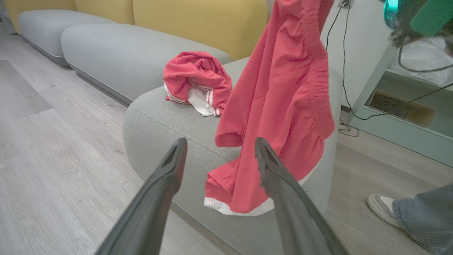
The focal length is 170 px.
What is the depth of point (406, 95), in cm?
110.2
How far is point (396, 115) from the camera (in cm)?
117.8
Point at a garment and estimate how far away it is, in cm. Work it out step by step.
Position in the image: (197, 80)
Edges: (187, 103), (209, 54)
Size in the image = √((209 − 187)² + (103 − 54)²) = 54 px
Actual size ≈ 13.6 cm
Depth = focal length × actual size ÷ size in the image = 170 × 13.6 ÷ 54 = 42.8 cm
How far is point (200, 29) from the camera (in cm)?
120.6
